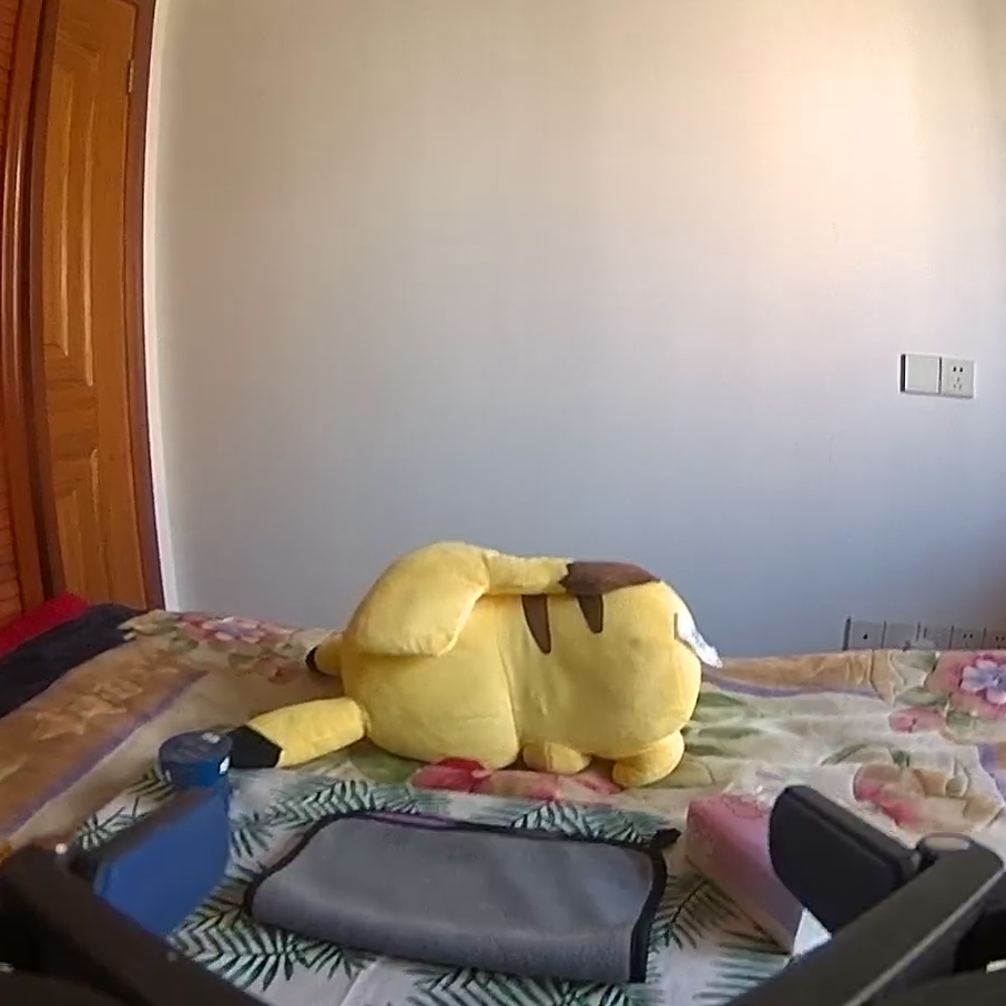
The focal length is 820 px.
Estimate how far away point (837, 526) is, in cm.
169.9
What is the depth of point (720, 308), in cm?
164.8
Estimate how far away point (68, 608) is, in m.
1.069
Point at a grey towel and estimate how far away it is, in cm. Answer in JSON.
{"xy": [446, 892], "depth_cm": 59.1}
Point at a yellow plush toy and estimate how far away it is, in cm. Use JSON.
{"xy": [489, 657], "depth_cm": 83.8}
